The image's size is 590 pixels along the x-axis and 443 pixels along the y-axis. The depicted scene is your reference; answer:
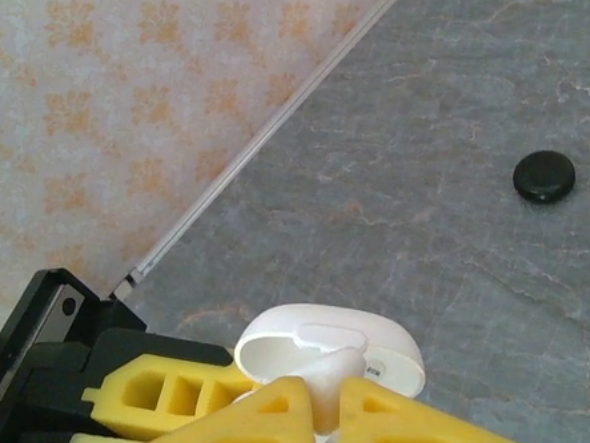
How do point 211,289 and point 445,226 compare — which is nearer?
point 445,226

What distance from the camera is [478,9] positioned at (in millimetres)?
583

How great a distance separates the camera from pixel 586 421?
0.337 meters

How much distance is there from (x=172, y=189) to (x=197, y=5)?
234mm

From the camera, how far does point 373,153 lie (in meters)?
0.549

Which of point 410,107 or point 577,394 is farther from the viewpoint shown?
point 410,107

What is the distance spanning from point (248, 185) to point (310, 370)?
0.531 m

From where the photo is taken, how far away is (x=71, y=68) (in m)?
0.561

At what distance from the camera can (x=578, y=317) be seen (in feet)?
1.216

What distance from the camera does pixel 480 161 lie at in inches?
18.86

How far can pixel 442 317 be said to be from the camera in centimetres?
42.2

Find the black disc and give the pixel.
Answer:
(544, 176)

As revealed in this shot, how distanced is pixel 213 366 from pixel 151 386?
0.018m

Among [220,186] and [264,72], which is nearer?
[220,186]

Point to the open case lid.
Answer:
[324,339]

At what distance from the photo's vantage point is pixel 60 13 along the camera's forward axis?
53.1cm

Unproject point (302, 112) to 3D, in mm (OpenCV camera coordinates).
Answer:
(10, -134, 638)

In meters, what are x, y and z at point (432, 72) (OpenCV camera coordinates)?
(0.153, -0.166, 0.567)

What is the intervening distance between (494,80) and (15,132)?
1.644 feet
